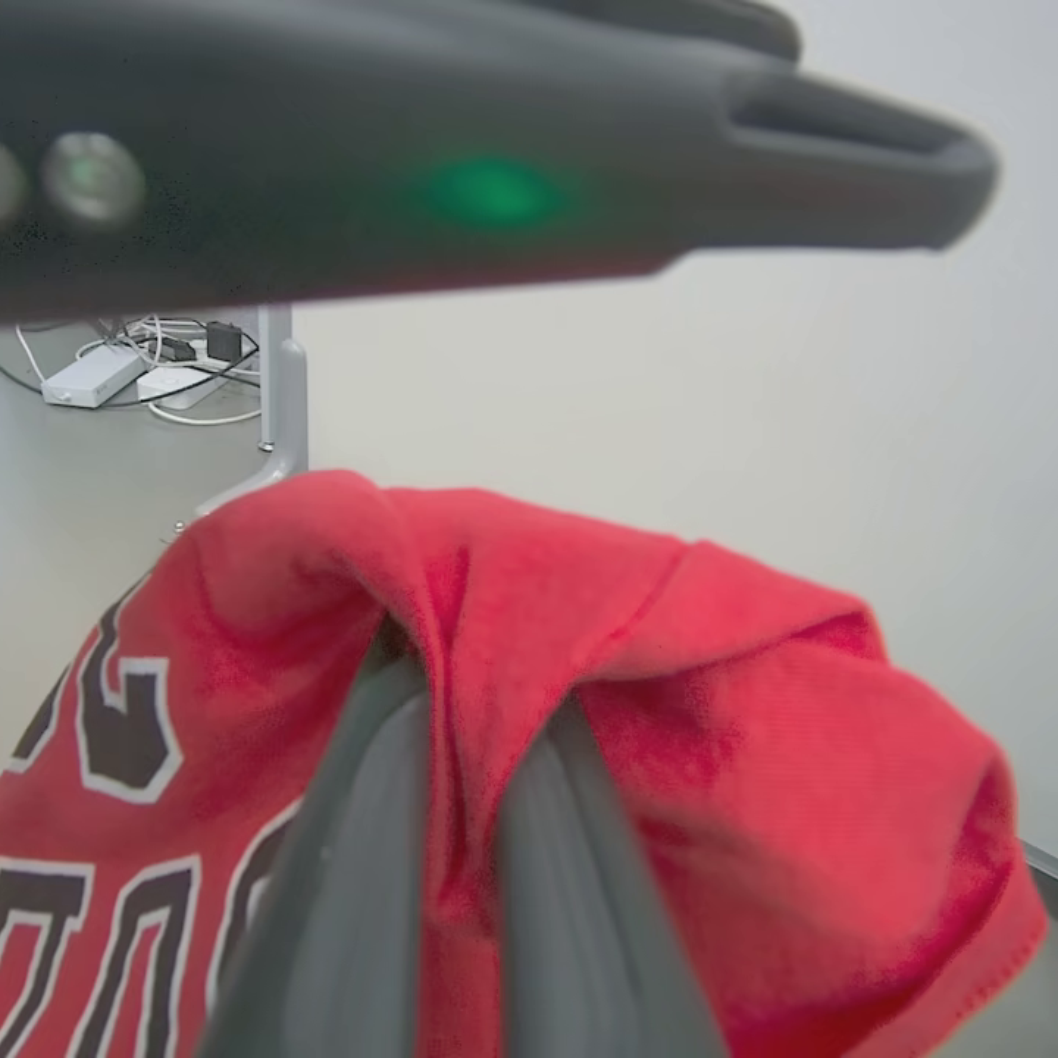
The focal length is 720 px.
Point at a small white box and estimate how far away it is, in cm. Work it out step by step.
Location: (97, 376)
Endpoints: (54, 403), (137, 352)
Size in the image = sqrt((137 - 54)^2 + (403 - 352)^2) = 97 px
Actual size ≈ 16.9 cm
Depth = focal length * actual size / size in the image = 720 * 16.9 / 97 = 125.4 cm
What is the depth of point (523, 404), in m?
0.680
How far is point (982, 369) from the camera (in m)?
0.461
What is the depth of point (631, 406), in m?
0.618
